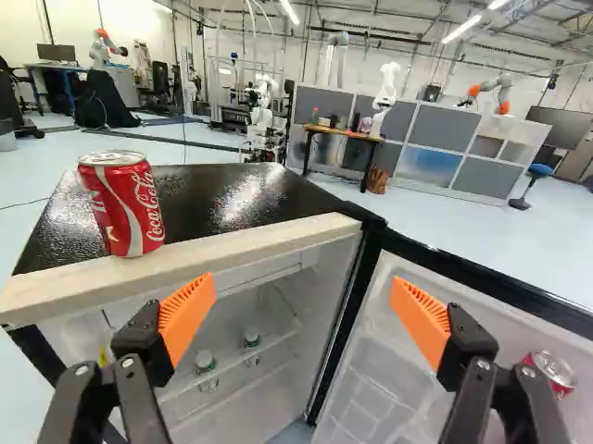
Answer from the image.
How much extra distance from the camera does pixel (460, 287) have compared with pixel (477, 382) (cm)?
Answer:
23.8 centimetres.
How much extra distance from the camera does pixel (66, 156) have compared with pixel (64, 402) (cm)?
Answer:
263.3 centimetres.
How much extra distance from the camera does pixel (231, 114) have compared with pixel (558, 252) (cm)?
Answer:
328.2 centimetres.
